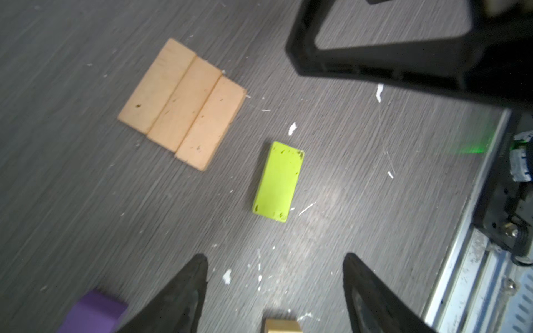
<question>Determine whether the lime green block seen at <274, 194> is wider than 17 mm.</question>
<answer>Yep.</answer>
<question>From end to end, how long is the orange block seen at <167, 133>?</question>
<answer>75 mm.</answer>
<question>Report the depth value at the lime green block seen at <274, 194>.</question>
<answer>160 mm.</answer>
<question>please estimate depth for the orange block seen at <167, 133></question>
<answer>148 mm.</answer>
